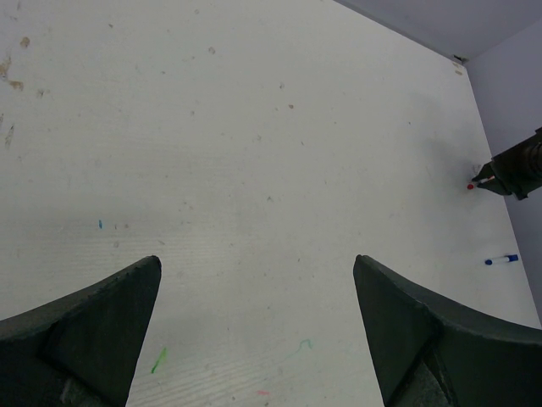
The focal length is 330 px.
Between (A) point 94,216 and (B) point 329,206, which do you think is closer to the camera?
(A) point 94,216

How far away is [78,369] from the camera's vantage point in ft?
0.28

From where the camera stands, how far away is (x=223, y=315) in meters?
0.28

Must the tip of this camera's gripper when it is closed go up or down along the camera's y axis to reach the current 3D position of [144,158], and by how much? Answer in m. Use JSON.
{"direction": "up", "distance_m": 0.065}

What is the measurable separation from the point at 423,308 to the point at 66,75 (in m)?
0.30

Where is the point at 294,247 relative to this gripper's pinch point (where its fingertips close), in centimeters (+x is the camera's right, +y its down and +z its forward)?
(2.7, 1.8, 19.4)

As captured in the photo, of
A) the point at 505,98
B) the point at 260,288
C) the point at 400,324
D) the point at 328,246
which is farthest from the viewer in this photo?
the point at 505,98

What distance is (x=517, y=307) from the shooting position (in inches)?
22.96

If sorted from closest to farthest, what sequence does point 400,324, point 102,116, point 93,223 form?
point 400,324
point 93,223
point 102,116

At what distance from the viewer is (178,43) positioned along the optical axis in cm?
32.7

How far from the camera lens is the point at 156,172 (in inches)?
11.07

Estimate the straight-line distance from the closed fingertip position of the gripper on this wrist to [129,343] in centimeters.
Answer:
6.0

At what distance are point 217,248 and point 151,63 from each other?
0.18 m

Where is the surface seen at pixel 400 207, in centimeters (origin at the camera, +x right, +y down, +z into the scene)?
(17.6, 0.1, 46.4)

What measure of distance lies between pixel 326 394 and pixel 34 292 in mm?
264

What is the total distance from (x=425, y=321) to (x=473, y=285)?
526 millimetres

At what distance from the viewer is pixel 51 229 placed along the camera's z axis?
0.750 feet

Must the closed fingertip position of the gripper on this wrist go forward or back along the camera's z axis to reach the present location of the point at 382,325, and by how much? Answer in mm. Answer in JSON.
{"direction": "back", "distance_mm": 34}

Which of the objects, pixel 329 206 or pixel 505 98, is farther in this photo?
pixel 505 98

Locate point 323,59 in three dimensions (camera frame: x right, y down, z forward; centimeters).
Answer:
(6.5, -20.1, 45.2)

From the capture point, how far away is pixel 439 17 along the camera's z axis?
2.063 feet

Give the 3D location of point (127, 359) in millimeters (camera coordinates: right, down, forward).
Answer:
(-52, 54, 114)

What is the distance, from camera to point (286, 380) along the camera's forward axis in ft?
0.98

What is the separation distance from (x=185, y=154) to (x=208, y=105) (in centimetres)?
6.2

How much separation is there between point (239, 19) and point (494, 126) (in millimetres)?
640

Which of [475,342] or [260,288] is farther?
[260,288]

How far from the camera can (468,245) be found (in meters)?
0.54
